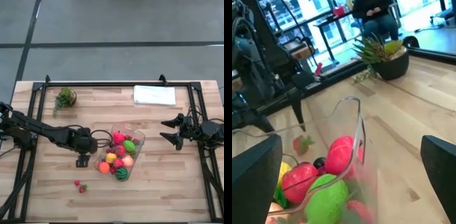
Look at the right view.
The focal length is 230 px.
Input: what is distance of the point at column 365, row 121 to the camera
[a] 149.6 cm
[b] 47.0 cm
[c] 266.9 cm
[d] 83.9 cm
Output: [b] 47.0 cm
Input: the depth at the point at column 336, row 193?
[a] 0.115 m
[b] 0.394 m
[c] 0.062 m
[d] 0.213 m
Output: [d] 0.213 m
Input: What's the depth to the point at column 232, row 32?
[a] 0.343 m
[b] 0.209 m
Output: [a] 0.343 m
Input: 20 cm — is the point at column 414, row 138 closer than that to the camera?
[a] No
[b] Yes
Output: [a] No
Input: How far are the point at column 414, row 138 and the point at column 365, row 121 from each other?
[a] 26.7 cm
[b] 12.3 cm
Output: [b] 12.3 cm
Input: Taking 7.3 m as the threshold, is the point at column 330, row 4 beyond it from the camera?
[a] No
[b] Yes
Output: [a] No
